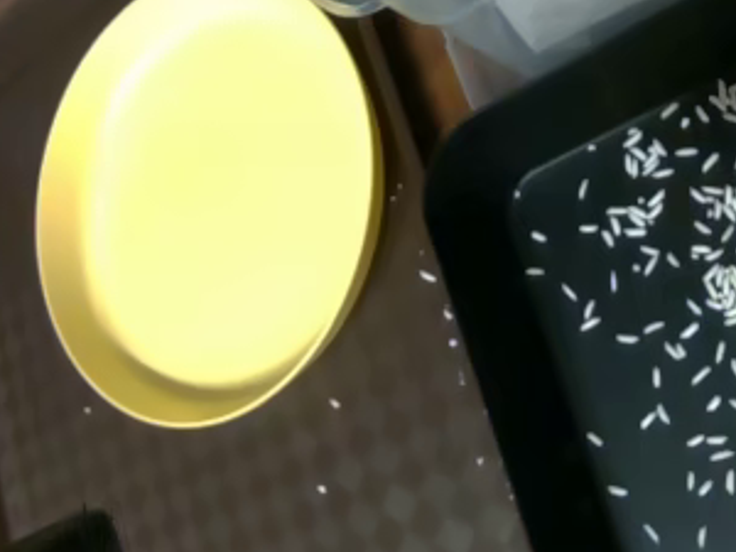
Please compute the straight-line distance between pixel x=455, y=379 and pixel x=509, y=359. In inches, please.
~1.2 in.
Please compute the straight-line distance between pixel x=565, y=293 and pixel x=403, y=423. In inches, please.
~3.1 in.
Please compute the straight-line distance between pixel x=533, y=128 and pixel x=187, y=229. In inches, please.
~6.7 in.
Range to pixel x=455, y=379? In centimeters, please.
~27.6 cm.
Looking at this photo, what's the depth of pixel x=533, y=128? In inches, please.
~9.6 in.
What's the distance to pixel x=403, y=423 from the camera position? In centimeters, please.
~28.8 cm.
